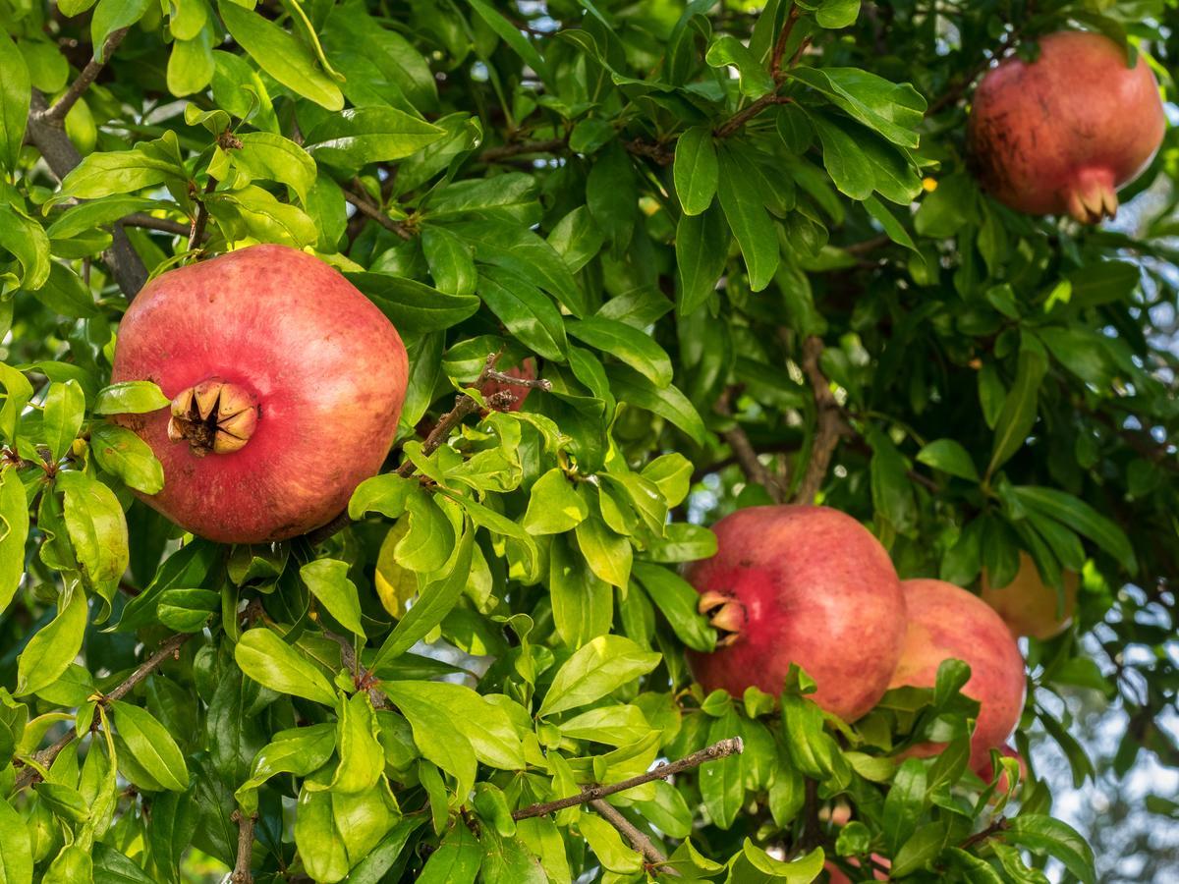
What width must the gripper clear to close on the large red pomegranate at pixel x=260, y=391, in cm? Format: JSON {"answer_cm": 9.5}
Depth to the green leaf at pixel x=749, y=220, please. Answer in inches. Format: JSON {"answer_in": 29.8}
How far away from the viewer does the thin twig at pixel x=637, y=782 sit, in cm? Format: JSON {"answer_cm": 65.5}
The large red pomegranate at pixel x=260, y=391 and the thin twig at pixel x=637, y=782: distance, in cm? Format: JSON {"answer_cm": 17.5}
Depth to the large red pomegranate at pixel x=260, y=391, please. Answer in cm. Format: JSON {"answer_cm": 65.5}
